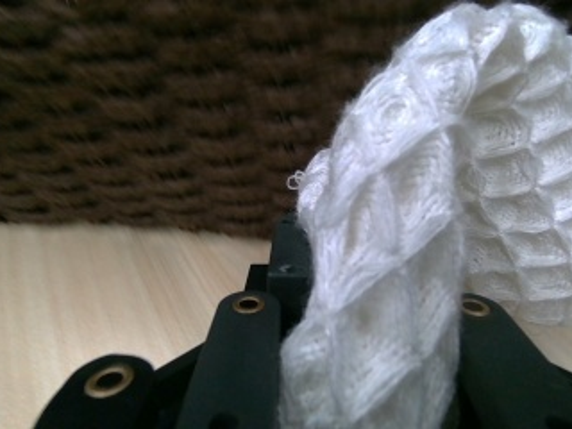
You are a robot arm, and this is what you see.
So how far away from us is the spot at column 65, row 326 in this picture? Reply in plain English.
The camera's distance to the spot at column 65, row 326 comes out to 16.6 cm.

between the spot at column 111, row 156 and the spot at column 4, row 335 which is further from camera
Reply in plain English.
Seen from the camera, of the spot at column 111, row 156 and the spot at column 4, row 335 the further one is the spot at column 4, row 335.

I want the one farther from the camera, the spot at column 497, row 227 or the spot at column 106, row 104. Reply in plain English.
Of the spot at column 497, row 227 and the spot at column 106, row 104, the one farther from the camera is the spot at column 106, row 104.

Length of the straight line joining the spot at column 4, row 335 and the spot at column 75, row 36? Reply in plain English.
The estimated distance from the spot at column 75, row 36 to the spot at column 4, row 335 is 13.1 cm.

